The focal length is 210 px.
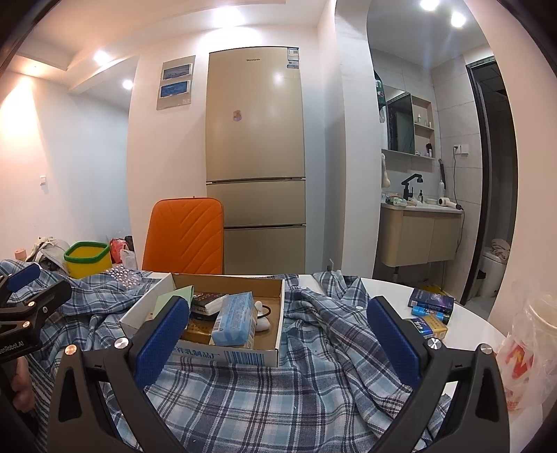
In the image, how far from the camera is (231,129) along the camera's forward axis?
3.256ft

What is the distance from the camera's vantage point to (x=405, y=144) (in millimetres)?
1455

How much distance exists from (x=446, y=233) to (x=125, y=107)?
447.6cm

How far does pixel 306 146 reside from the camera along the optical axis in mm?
1524

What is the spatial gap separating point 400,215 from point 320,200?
2.118ft

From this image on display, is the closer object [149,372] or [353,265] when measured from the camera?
[149,372]

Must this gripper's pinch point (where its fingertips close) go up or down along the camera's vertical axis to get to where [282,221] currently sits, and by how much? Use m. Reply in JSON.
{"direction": "up", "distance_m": 0.108}

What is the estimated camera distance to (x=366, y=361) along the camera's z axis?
0.694 ft

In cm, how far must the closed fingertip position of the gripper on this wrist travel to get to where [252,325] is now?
15.6

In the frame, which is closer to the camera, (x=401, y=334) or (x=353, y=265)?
(x=401, y=334)

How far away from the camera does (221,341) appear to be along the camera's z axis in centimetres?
22.5

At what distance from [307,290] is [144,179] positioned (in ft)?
5.555

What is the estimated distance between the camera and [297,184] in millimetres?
1081

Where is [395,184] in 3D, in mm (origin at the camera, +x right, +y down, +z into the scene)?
(998, -429, 1584)

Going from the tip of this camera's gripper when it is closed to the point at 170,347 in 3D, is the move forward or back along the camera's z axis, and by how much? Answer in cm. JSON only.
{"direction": "back", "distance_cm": 5.2}

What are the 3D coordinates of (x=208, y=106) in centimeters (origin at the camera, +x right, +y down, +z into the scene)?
(-37.4, -68.5, 95.1)

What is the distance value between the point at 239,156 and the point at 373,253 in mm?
989

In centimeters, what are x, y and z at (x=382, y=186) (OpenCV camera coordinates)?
(64.2, -30.2, 119.0)

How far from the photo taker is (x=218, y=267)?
0.654 m

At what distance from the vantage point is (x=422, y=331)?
0.239 m

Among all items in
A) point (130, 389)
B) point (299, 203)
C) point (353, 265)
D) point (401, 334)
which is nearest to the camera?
point (130, 389)

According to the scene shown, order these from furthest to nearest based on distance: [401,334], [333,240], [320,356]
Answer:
[333,240] > [320,356] > [401,334]

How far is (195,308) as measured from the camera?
29.1 centimetres

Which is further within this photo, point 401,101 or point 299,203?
point 401,101

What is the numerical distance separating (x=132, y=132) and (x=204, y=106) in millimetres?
704

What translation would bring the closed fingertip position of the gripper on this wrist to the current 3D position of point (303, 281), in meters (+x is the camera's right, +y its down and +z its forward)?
(0.058, 0.071, 0.362)

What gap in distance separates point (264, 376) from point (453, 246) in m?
1.792
